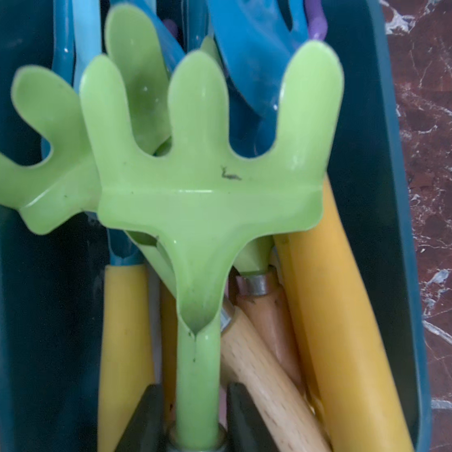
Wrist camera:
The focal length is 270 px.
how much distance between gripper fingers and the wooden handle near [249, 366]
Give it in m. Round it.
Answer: Estimated at 0.02 metres.
